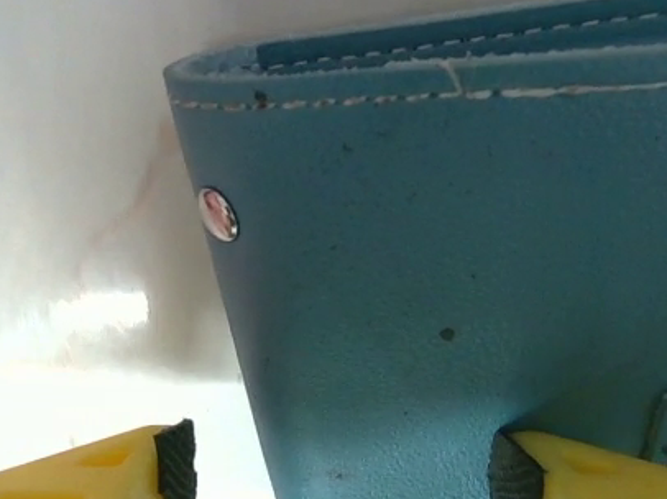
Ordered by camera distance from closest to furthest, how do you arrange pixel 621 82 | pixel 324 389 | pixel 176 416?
1. pixel 621 82
2. pixel 324 389
3. pixel 176 416

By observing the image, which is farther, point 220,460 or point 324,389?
point 220,460

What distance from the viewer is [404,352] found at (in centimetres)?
7.8

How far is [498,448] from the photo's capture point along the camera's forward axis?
8.9 cm

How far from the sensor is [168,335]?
102 millimetres

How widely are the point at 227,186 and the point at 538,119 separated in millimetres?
33

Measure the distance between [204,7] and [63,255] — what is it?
4.3cm

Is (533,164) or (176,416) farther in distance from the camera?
(176,416)

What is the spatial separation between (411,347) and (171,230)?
0.039m

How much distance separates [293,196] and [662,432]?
53mm

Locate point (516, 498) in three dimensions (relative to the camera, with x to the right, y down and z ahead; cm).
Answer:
(2.4, 3.3, 8.6)

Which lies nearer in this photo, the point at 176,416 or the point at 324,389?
the point at 324,389

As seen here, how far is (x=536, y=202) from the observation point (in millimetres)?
67

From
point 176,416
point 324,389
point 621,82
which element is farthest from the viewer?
point 176,416

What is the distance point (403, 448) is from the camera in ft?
0.282

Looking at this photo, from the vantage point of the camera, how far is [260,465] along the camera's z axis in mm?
114

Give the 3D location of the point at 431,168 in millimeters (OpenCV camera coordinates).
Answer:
(10, -8, 66)

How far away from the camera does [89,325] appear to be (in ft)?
0.335

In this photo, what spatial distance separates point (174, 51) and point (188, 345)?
1.80 inches

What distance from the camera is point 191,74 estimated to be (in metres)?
0.067

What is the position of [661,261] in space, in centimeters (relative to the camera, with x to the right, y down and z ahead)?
(3.6, 0.1, 7.0)

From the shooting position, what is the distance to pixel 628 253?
7.0 cm
